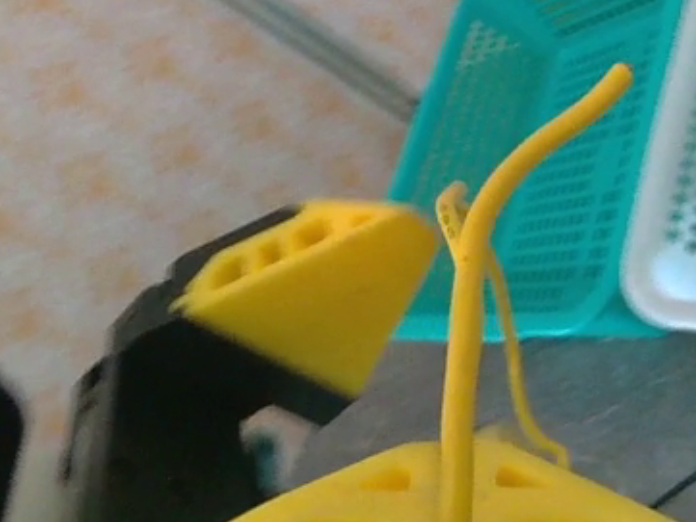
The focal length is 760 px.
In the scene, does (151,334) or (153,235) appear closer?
(151,334)

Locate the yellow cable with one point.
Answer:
[459, 357]

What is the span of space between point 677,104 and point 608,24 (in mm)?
270

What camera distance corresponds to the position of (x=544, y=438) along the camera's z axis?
1.588 feet

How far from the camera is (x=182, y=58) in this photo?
816 millimetres

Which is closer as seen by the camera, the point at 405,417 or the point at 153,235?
the point at 405,417

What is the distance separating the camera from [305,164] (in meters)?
0.882

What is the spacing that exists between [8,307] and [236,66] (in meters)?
0.332

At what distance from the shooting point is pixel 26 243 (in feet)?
2.430

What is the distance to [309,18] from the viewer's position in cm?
85.7

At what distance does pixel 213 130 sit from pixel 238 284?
0.662 metres

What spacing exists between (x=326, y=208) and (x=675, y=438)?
0.313 m

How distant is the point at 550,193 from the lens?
0.601 metres

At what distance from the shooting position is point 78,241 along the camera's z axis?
29.99 inches

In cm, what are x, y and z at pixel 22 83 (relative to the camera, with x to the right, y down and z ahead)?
(-30.3, -16.8, 74.2)

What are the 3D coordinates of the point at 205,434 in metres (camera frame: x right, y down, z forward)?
(-0.036, 0.044, 0.206)

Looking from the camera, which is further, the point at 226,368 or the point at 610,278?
the point at 610,278

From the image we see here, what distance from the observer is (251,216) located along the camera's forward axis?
848 mm
